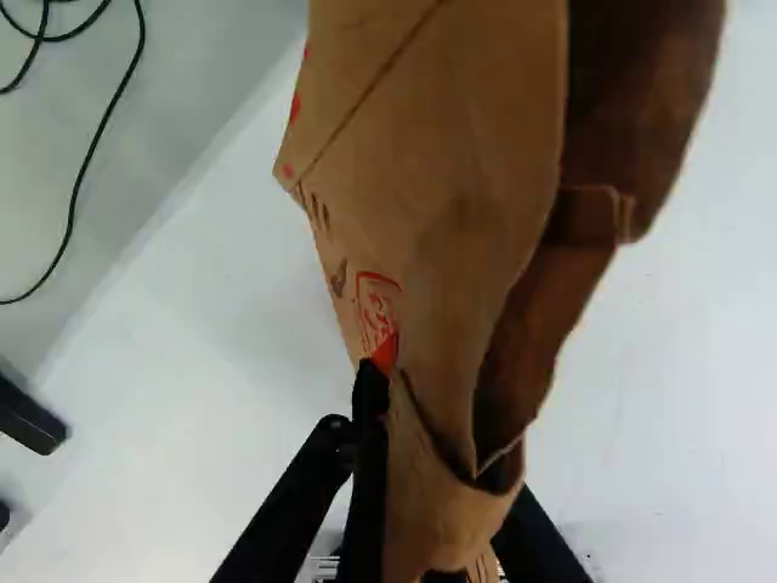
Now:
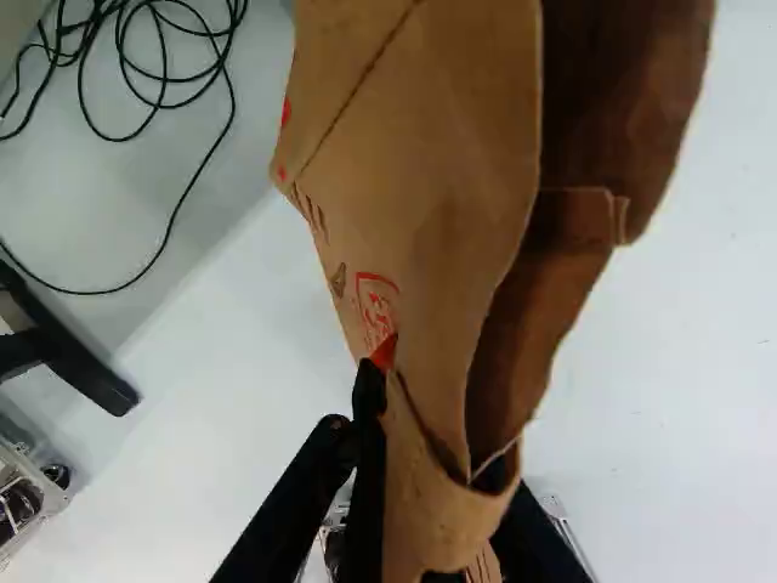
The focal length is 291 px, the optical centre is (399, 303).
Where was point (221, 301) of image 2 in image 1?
[152, 314]
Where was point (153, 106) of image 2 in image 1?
[34, 38]
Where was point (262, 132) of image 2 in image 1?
[186, 66]
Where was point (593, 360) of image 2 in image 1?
[653, 389]
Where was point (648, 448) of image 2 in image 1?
[706, 490]
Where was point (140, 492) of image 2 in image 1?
[90, 531]
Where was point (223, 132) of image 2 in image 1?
[131, 69]
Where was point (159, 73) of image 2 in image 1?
out of view
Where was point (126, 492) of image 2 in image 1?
[76, 530]
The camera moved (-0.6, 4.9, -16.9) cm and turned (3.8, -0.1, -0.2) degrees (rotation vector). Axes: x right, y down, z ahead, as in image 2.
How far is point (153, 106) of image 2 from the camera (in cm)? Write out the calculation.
In image 1: (34, 38)
Lens distortion: too large to triangulate
Depth ≈ 52.8 cm
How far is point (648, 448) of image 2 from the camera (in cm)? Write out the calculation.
In image 1: (706, 490)
Lens distortion: too large to triangulate
Depth ≈ 66.2 cm
